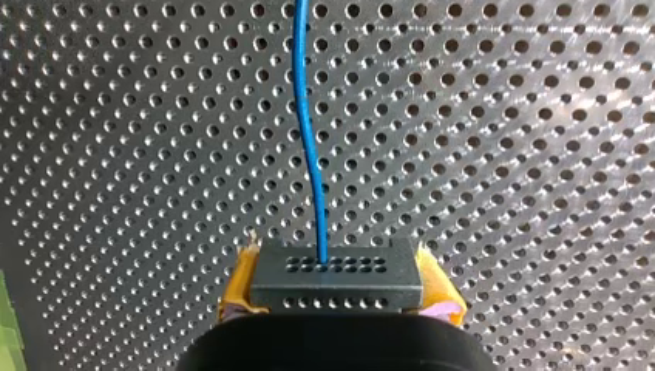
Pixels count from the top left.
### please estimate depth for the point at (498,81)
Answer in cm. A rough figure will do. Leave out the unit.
29

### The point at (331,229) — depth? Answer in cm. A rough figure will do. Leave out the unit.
35

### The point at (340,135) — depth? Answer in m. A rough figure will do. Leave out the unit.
0.32

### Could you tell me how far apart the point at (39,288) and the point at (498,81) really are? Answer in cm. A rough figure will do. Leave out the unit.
43

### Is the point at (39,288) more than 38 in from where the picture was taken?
No

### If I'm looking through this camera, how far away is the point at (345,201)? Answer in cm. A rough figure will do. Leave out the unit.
34

